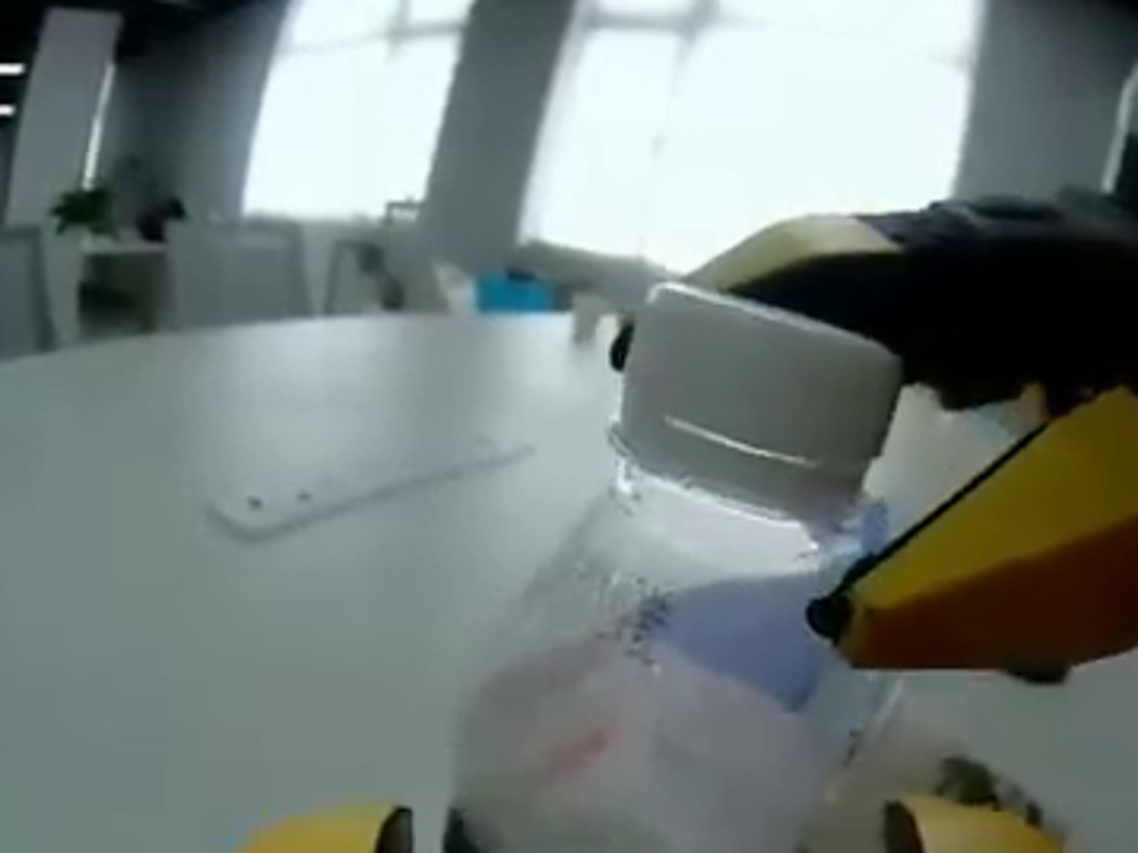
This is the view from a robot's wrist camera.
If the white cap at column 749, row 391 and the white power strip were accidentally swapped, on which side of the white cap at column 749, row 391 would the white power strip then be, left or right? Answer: Right
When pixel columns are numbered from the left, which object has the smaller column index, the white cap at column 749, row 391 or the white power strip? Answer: The white power strip
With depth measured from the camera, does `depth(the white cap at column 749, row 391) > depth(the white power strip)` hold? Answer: No
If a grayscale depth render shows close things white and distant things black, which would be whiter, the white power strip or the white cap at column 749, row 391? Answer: The white cap
